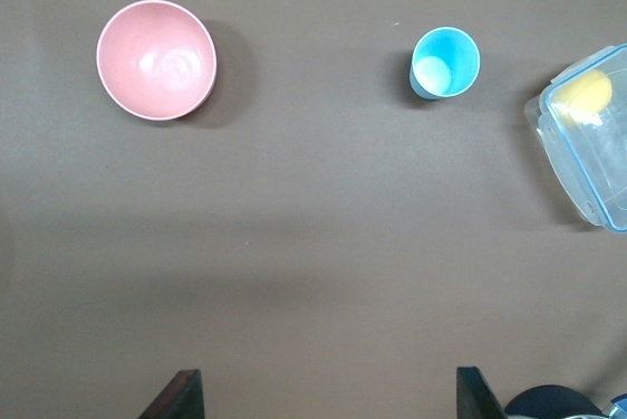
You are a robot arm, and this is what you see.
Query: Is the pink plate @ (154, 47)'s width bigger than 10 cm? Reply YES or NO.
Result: YES
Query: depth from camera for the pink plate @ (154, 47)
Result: About 52.7 cm.
